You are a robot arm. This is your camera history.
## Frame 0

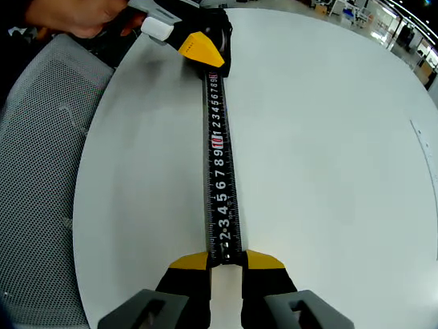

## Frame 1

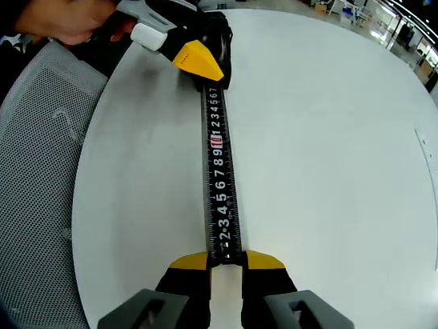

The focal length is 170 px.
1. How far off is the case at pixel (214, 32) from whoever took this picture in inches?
Approx. 5.6 inches
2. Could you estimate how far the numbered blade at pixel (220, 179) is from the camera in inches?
Approx. 5.0 inches
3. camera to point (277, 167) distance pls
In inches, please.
Approx. 5.7 inches
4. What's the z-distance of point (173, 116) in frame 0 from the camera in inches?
Approx. 6.9 inches
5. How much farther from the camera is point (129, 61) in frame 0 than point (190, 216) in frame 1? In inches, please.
4.2 inches
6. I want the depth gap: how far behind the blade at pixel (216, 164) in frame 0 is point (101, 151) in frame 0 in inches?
Approx. 1.5 inches
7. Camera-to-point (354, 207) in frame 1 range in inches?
Approx. 4.8 inches
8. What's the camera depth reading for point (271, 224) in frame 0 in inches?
Approx. 5.1 inches
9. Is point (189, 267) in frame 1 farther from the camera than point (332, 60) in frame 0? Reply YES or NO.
NO
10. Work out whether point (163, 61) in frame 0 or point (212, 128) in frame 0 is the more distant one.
Point (163, 61) in frame 0
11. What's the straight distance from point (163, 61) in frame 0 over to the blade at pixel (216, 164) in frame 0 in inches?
Approx. 8.1 inches
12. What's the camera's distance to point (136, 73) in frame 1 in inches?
Approx. 8.6 inches
